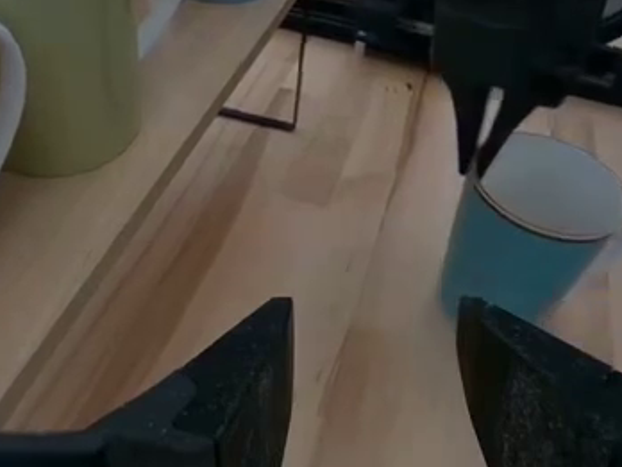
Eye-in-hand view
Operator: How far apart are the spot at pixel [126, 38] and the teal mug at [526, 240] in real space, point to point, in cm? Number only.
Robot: 23.1
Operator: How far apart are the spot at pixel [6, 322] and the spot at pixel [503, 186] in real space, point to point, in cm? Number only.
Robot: 26.7
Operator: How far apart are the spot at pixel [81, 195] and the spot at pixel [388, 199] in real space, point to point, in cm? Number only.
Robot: 28.9
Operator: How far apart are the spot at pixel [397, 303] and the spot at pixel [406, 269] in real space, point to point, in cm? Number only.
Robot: 3.4
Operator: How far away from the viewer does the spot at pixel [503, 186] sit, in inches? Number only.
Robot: 13.5
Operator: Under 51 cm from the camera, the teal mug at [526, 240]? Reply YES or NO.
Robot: YES.
